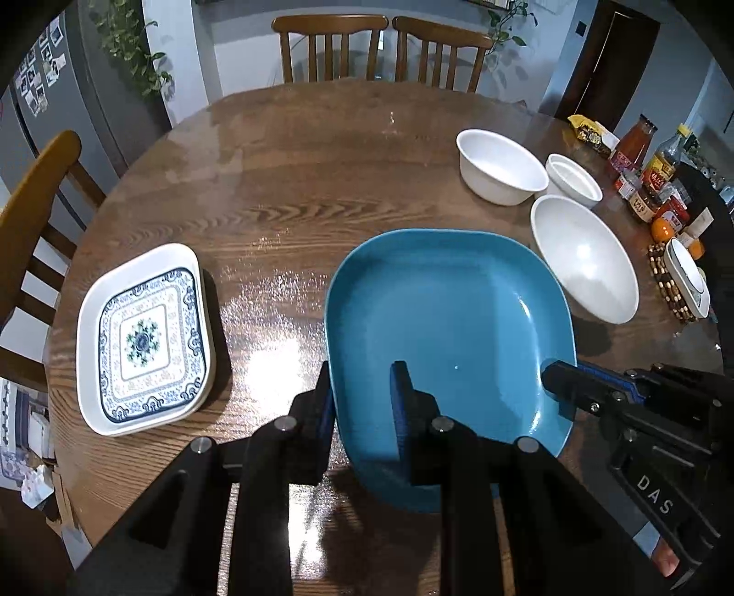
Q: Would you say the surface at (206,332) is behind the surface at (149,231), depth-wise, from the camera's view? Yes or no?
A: No.
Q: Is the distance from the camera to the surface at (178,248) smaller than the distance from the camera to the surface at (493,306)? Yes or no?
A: No.
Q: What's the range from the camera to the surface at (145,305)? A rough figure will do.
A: Roughly 0.18 meters.
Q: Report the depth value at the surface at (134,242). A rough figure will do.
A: Roughly 0.23 meters.
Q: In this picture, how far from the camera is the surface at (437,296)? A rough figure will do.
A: Roughly 0.14 meters.
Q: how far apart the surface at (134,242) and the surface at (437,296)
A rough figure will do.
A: Roughly 0.31 meters.
